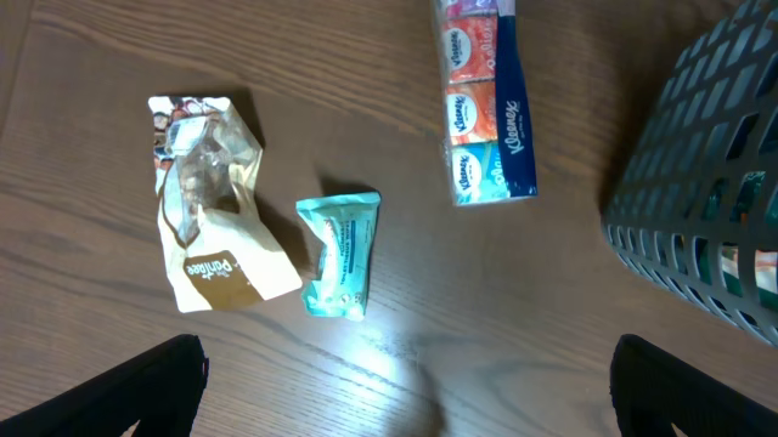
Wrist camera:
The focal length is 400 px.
(1) Check the distance from my fingertips to the snack bag located at (227, 266). Report lengths in mm. Just the number.
Solution: 322
(2) If the jaws kept going straight ahead, would they pass within 40 millimetres of the small teal soft packet located at (338, 216)?
Solution: no
(3) lateral offset of the plastic packet located at (488, 143) from the gripper fingers? Report lengths in mm.
Solution: right: 84
